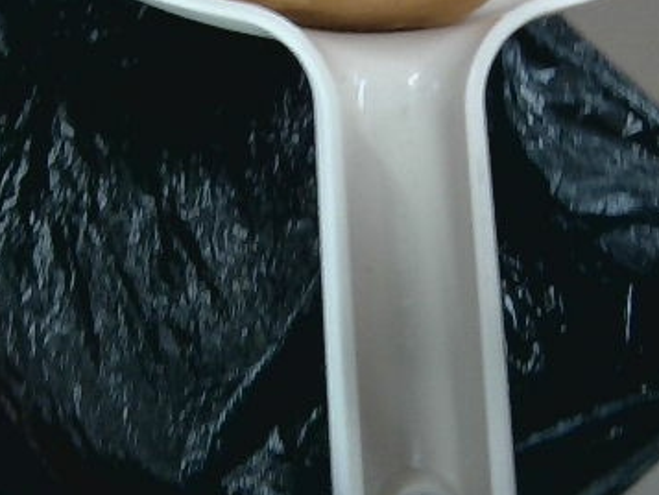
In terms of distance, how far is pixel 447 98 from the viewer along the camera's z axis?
154 millimetres

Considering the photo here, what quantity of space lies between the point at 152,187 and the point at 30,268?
52 mm

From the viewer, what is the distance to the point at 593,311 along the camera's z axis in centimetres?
26.8

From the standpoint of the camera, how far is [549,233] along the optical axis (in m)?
0.27

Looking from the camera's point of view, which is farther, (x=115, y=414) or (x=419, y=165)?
(x=115, y=414)

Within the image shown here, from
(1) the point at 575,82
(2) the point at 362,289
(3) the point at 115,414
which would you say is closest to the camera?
(2) the point at 362,289

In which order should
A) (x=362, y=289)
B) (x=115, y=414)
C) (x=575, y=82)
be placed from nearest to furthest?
(x=362, y=289)
(x=575, y=82)
(x=115, y=414)

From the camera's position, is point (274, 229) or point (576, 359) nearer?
point (576, 359)

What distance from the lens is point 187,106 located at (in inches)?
12.68

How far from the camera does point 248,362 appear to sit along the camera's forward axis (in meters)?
0.31

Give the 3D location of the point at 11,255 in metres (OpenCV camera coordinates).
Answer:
(-0.114, 0.003, 0.310)

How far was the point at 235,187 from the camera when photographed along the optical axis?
0.32m

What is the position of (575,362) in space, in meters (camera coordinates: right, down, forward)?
(0.077, 0.036, 0.269)

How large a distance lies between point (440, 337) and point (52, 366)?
19.2 cm

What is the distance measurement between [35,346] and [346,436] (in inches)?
7.73

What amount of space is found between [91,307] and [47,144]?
6.2 centimetres

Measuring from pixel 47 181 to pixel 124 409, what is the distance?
8.7 centimetres

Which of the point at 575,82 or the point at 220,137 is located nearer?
the point at 575,82

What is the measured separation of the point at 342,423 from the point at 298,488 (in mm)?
14

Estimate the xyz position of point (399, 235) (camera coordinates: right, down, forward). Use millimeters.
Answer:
(13, -2, 158)

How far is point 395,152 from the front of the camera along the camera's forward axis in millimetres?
158

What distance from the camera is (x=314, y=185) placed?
0.32 metres

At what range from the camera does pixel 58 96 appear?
31.9 cm
